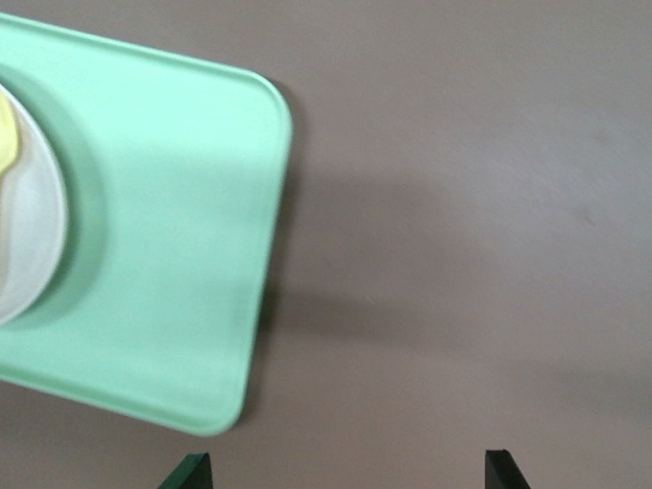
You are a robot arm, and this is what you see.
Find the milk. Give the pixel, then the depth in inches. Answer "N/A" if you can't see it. N/A
